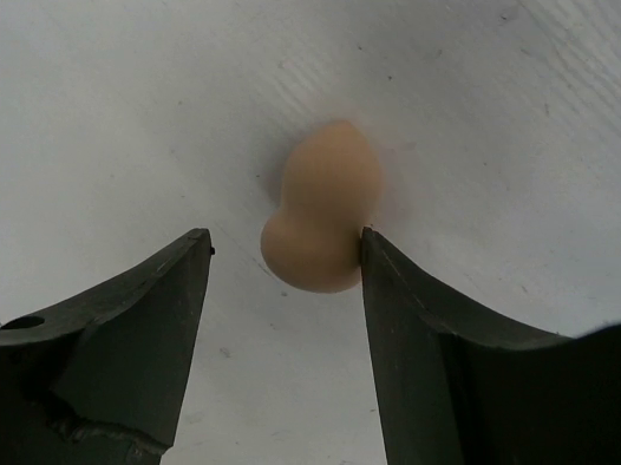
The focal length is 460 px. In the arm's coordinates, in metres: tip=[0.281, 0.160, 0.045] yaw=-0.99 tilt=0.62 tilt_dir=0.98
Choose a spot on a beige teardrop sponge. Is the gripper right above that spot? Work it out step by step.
Beige teardrop sponge: pixel (321, 209)
Where the gripper would land: (288, 233)
Gap right in the image ≈ 0.010 m
Gap up in the image ≈ 0.008 m
Image right, in the arm's axes = (cos(yaw), sin(yaw)) = (cos(-0.99), sin(-0.99)) = (0.549, -0.836)
Image up, in the arm's axes = (-sin(yaw), cos(yaw)) = (0.836, 0.549)
Move = gap right · image right + gap up · image up = 0.010 · (0.549, -0.836) + 0.008 · (0.836, 0.549) = (0.012, -0.004) m
New position = tip + move = (0.281, 0.160) + (0.012, -0.004) = (0.293, 0.156) m
Distance to move = √(0.012² + (-0.004)²) = 0.013 m
Lined up (within 0.02 m)? 0.013 < 0.02, so yes
